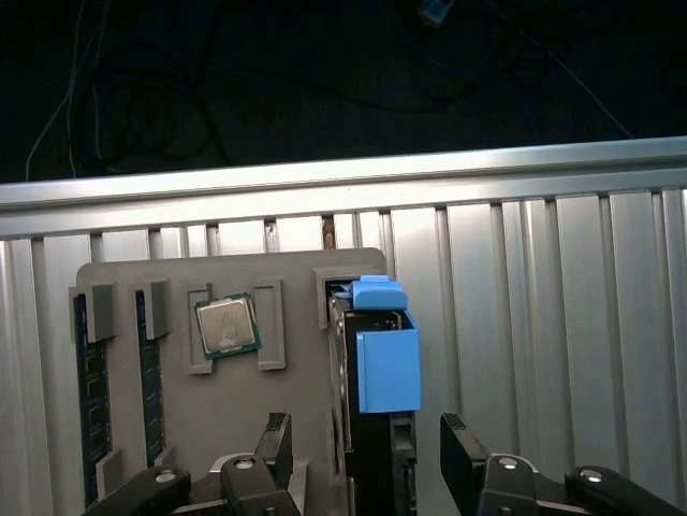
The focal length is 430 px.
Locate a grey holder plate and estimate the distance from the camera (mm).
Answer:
(291, 311), 284 mm

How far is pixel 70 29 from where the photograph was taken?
111.7cm

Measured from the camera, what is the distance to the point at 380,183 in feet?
0.979

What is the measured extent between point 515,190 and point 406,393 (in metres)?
0.215

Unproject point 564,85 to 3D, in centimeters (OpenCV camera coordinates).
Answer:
(61.5, -49.6, 117.1)

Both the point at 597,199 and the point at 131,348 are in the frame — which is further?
the point at 597,199

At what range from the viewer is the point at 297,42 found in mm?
1137

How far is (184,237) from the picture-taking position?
0.292 m

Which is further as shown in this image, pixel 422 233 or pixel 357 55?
pixel 357 55

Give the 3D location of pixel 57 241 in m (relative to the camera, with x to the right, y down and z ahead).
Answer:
(-0.197, -0.015, 0.289)

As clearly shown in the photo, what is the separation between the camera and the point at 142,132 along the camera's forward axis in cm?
112.0

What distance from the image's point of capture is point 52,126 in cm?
111.3

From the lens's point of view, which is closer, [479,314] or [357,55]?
[479,314]

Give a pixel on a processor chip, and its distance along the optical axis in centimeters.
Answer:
(227, 325), 27.3 centimeters

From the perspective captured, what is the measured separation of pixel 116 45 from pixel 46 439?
3.805 ft

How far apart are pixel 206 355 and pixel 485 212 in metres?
0.214

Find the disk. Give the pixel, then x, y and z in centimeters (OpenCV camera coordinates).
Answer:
[377, 430], at (1.1, 5.5, 14.0)

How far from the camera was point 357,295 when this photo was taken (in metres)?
0.133

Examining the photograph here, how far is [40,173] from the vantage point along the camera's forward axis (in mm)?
1112
